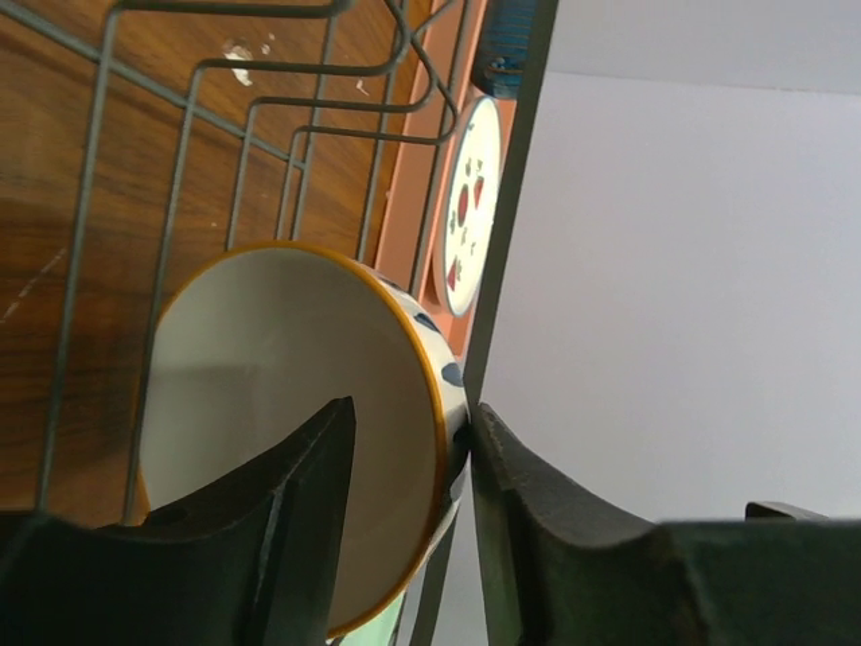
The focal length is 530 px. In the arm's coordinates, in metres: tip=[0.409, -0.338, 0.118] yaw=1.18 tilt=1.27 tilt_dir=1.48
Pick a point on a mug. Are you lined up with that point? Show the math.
Mug: pixel (283, 329)
Spot straight below the gripper: (173, 360)
Gap right in the picture ≈ 0.019 m
Gap up in the picture ≈ 0.006 m
Picture right, in the arm's axes = (cos(yaw), sin(yaw)) = (cos(1.18), sin(1.18)) = (0.381, 0.925)
Picture up, in the arm's axes = (-sin(yaw), cos(yaw)) = (-0.925, 0.381)
Move = gap right * picture right + gap up * picture up = 0.019 * (0.381, 0.925) + 0.006 * (-0.925, 0.381) = (0.002, 0.020) m
New position = tip + move = (0.409, -0.338) + (0.002, 0.020) = (0.411, -0.318) m
Distance to move = sqrt(0.002^2 + 0.020^2) = 0.02010 m
Lined up (within 0.02 m)? 0.02010 >= 0.02, so no
